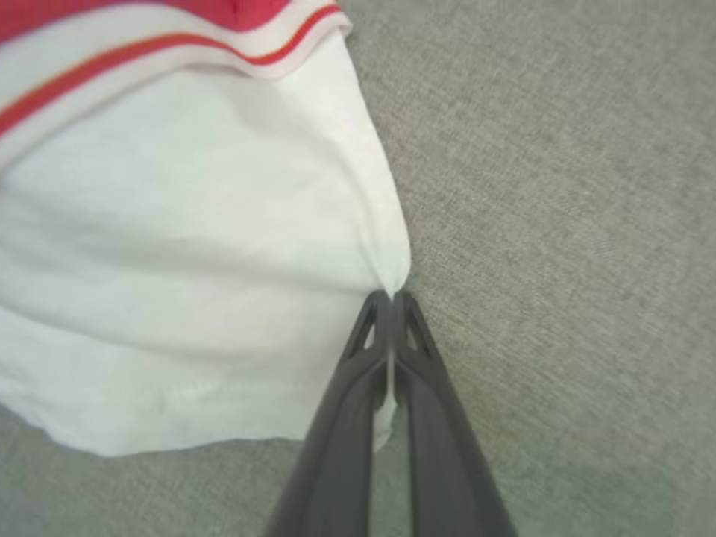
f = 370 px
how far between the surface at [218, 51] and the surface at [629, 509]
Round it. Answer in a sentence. The segment joining the surface at [218, 51] and the surface at [629, 509] has a length of 17 cm.
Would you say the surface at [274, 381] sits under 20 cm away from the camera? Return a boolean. True
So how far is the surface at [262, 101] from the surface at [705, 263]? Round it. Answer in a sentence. The straight-line distance between the surface at [262, 101] and the surface at [705, 263] is 13 cm.
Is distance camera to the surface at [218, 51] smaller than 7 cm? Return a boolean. False
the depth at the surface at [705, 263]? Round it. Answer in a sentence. The distance from the camera to the surface at [705, 263] comes out to 10 cm.
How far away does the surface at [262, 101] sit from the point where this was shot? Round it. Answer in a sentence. Relative to the camera, the surface at [262, 101] sits at a depth of 11 cm.
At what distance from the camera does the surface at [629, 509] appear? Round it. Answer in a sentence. Along the camera's viewing axis, the surface at [629, 509] is 10 cm out.
